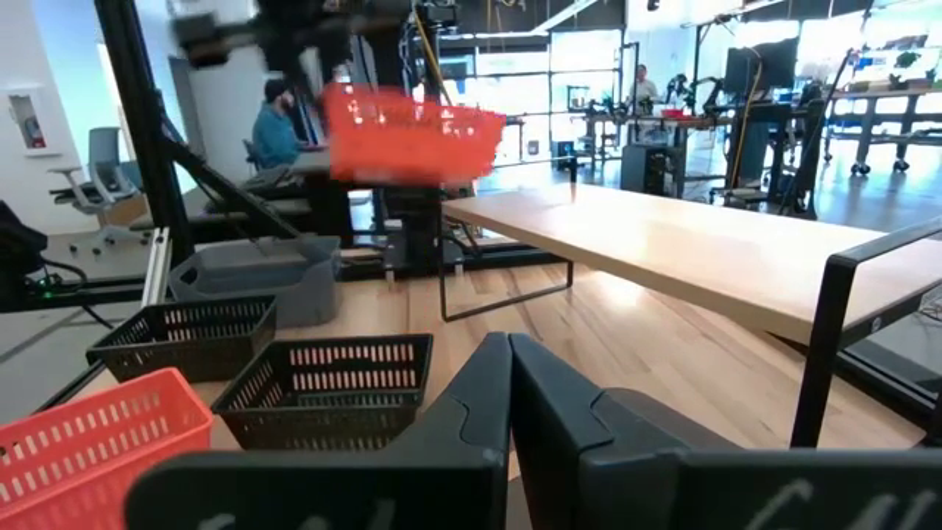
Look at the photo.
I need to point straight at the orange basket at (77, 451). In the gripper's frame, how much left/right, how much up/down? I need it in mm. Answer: left 305, then down 198
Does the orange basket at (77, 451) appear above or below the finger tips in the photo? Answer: below
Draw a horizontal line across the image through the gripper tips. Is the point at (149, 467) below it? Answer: yes
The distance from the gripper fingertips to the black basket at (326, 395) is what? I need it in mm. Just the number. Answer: 380
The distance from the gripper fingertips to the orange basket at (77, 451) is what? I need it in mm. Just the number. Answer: 409
